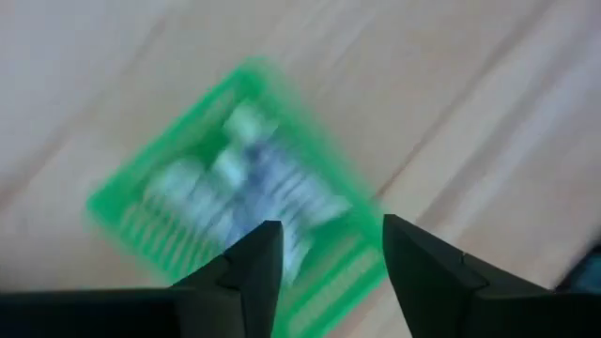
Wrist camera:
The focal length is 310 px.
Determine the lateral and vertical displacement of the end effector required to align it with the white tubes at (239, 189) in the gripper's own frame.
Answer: left: 53 mm; down: 25 mm
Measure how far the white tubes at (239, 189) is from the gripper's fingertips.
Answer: around 108 mm
